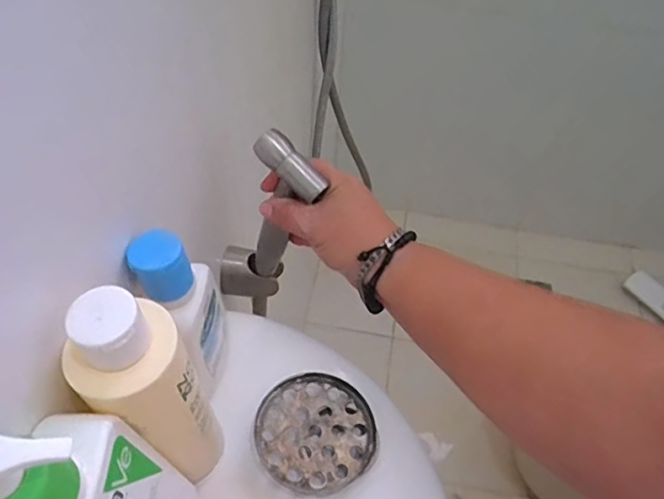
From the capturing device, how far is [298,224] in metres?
0.366

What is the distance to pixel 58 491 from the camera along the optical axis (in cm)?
18.2

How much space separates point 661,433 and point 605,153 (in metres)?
0.788

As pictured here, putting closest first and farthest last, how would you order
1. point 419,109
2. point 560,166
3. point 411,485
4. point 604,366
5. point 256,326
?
point 604,366
point 411,485
point 256,326
point 560,166
point 419,109

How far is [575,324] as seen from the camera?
283 mm

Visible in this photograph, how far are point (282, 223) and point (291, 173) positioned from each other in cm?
3.6

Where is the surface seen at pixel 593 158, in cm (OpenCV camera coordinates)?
(46.5, -16.1, 96.2)

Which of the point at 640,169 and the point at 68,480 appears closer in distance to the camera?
the point at 68,480

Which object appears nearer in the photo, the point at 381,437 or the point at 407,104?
the point at 381,437

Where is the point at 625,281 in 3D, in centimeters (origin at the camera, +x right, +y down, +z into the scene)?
(71.8, 7.7, 132.4)

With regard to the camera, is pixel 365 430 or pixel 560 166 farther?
pixel 560 166

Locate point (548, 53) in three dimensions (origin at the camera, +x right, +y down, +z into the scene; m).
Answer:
(0.336, -0.305, 0.843)

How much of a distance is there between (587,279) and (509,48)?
2.154 feet

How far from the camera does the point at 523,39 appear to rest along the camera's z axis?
2.875ft

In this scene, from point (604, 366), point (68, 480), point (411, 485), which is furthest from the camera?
point (411, 485)

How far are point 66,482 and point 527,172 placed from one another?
1.116 meters

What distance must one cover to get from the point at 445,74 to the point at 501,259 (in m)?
0.487

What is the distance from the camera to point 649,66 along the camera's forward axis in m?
0.678

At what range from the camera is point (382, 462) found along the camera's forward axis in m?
0.323

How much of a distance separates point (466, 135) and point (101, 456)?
1.130m

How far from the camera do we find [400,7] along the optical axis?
3.627 feet

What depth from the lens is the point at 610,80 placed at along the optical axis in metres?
0.766

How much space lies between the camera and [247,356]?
0.363 meters
